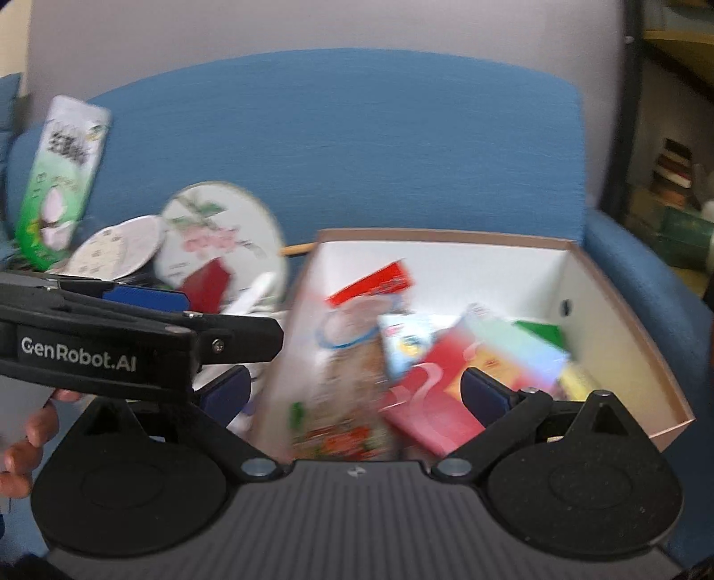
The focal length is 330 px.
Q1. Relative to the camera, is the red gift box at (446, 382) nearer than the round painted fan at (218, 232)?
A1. Yes

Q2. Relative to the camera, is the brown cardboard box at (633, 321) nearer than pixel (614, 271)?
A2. Yes

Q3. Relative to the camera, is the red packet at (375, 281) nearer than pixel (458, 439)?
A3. No

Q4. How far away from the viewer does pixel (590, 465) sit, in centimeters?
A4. Approx. 5.0 centimeters

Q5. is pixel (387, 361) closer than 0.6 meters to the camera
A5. Yes

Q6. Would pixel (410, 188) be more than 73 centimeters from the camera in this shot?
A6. No

